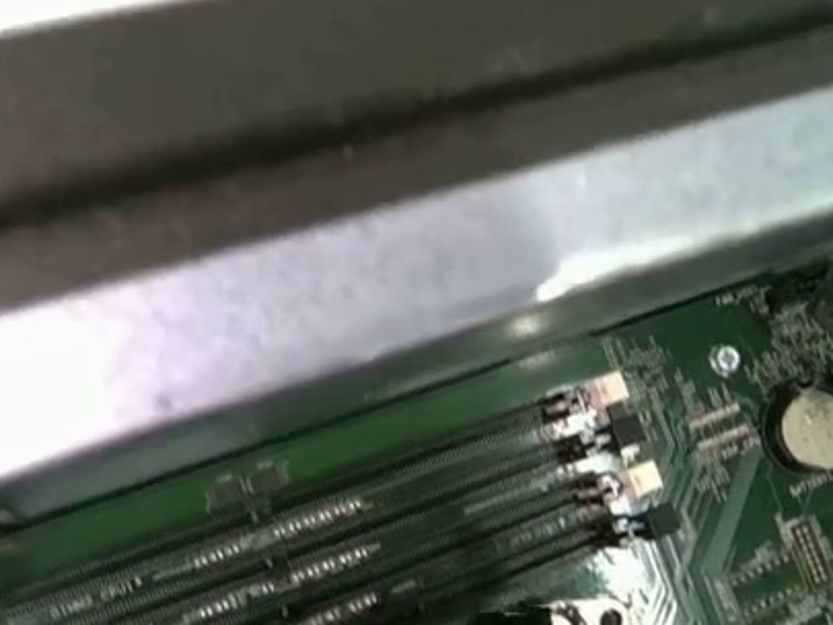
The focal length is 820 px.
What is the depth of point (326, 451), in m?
0.180
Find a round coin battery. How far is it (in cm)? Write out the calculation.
Location: (813, 428)
Edge pixels: (811, 387), (811, 471)
Size in the image = 471 − 387 = 84 px
Real size ≈ 2.1 cm
Distance = focal length × real size ÷ size in the image = 820 × 2.1 ÷ 84 = 20.5 cm
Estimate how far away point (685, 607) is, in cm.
19.0
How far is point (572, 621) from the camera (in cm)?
18.2
